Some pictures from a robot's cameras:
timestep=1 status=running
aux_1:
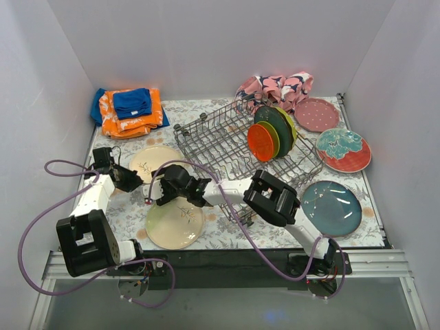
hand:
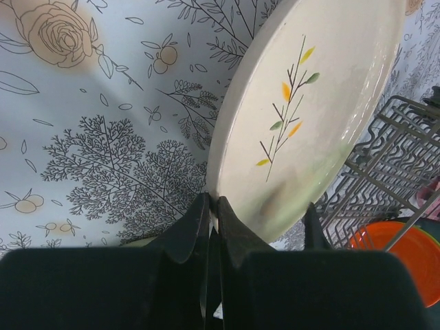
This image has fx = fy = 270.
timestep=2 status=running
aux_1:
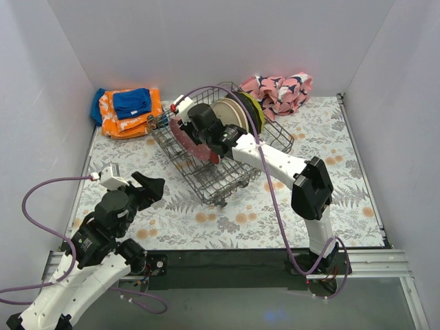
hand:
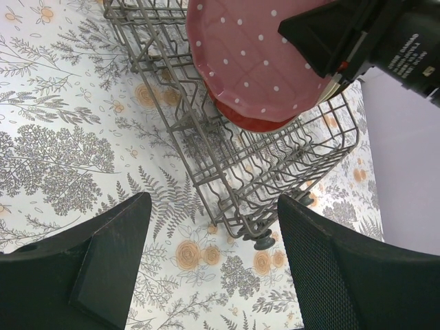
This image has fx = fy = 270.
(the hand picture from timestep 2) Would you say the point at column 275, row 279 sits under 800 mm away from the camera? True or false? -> true
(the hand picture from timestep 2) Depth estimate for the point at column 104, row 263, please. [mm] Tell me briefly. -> Approximately 91 mm.
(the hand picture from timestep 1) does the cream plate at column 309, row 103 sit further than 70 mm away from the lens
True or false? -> true
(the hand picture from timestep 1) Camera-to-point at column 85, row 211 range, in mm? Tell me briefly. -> About 180 mm from the camera.
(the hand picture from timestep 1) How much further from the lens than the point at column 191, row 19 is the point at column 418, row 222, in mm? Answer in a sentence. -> The point at column 418, row 222 sits 339 mm further back.
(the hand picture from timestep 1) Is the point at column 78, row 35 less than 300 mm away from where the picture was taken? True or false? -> true
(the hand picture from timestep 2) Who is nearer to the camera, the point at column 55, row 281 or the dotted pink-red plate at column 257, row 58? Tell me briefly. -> the point at column 55, row 281
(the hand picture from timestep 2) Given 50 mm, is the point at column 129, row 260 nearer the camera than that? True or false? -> false
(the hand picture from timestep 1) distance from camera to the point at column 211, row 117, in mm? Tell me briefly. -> Estimated at 186 mm.
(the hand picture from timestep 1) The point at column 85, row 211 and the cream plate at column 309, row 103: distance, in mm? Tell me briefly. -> Around 168 mm.
